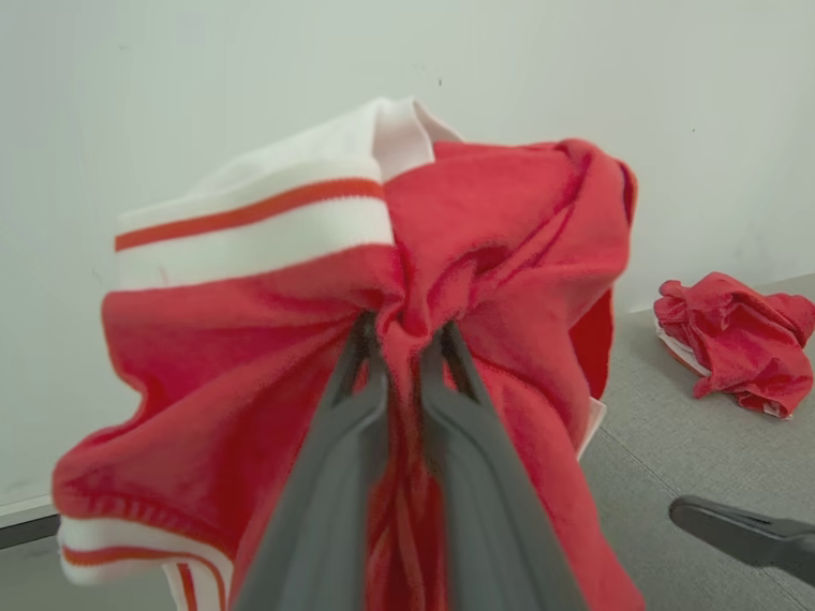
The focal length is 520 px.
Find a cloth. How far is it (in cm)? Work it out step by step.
Pixel: (736, 331)
Edge pixels: (722, 392), (747, 287)
Size in pixels = √((747 − 722)² + (392 − 287)²) = 108 px
Actual size ≈ 10.9 cm
Depth = focal length × actual size / size in pixels = 520 × 10.9 / 108 = 52.5 cm
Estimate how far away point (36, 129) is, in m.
0.497
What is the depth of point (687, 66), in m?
0.875
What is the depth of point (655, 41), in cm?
81.8
